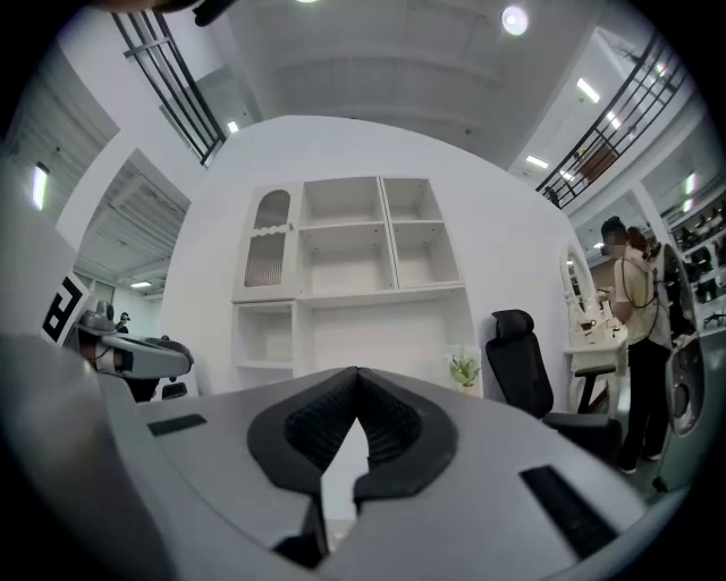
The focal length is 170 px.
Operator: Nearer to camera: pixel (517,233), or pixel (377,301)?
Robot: pixel (377,301)
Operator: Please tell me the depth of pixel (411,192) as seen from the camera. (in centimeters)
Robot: 92.0cm
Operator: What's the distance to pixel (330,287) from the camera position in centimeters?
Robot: 91.4cm
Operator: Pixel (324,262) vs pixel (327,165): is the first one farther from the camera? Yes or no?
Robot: no
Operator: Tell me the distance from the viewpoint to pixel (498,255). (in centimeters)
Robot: 97.4cm
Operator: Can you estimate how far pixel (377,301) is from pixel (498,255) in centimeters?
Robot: 92.1cm
